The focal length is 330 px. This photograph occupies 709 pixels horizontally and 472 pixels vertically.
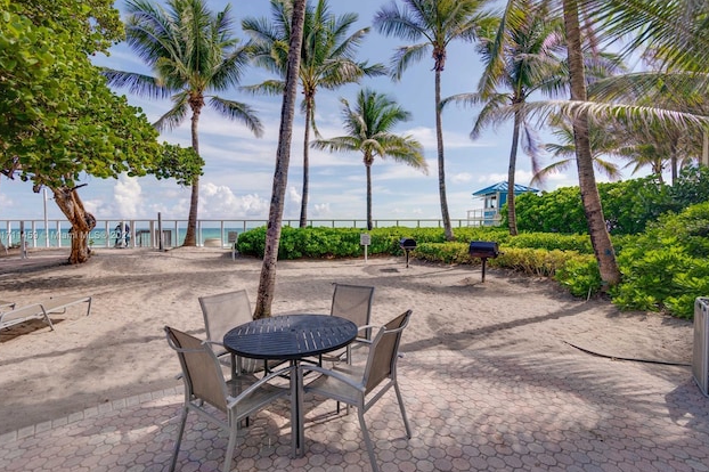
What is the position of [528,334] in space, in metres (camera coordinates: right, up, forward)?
(2.58, -1.47, 4.99)

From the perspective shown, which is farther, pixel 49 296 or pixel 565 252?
pixel 565 252

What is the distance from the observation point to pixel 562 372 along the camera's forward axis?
3.69 metres

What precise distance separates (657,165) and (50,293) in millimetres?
29603

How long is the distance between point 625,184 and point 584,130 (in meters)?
6.97

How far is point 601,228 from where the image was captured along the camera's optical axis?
20.8 feet

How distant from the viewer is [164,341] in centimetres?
467

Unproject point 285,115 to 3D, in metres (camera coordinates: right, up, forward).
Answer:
(-1.10, 1.90, 5.28)

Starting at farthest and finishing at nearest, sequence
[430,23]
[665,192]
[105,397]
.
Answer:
[430,23] → [665,192] → [105,397]

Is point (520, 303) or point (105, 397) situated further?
point (520, 303)

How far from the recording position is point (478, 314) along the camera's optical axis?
6.04 m

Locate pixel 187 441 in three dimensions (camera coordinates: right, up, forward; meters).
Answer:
(-1.26, -1.55, 2.49)

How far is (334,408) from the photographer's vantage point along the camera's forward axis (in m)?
2.95

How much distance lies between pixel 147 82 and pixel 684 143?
73.3 ft

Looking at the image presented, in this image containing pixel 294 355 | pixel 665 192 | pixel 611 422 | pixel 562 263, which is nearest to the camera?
pixel 294 355

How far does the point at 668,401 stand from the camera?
3.07 meters

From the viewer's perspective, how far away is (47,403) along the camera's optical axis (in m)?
3.12

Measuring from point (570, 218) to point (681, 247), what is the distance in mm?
7309

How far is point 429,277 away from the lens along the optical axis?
29.8 feet

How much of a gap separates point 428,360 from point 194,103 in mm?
14553

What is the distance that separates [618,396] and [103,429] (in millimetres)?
4510

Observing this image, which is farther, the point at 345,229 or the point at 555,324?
the point at 345,229

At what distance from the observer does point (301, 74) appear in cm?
1403
